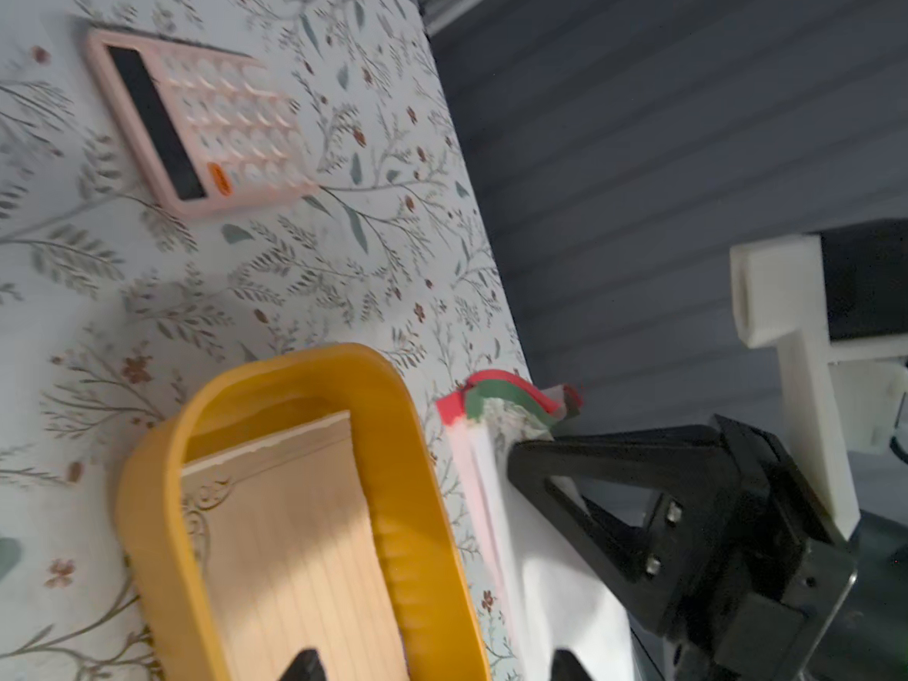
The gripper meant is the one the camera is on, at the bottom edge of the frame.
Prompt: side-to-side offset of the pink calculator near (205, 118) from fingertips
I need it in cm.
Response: Left by 13 centimeters

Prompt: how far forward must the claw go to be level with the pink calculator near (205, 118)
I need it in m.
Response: ~0.26 meters

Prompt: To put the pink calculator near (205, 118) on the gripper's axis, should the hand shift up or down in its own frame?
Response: Up

